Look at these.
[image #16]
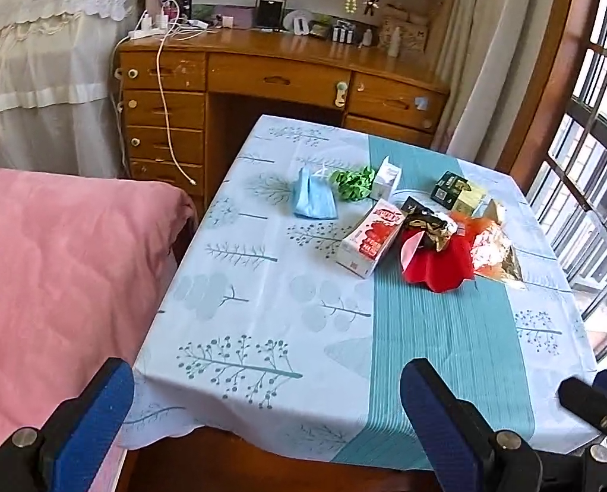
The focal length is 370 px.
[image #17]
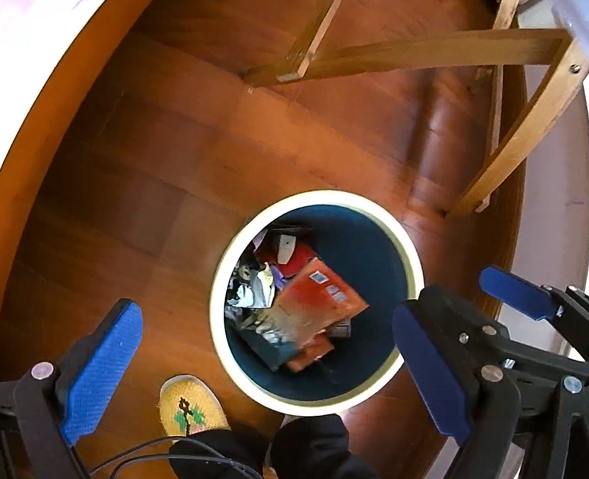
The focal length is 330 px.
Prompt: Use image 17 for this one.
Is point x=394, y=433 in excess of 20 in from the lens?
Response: yes

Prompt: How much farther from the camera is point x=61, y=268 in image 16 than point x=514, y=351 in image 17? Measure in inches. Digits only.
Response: 17.7

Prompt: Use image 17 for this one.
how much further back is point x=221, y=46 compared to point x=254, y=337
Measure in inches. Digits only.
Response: 4.7

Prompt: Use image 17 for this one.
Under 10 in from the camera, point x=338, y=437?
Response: no

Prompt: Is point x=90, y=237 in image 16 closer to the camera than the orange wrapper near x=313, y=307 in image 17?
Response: no

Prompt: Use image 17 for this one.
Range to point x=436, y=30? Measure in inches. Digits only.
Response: 28.5

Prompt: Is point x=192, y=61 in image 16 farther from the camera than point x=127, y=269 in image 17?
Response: yes

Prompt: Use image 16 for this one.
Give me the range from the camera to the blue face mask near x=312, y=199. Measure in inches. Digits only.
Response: 21.8

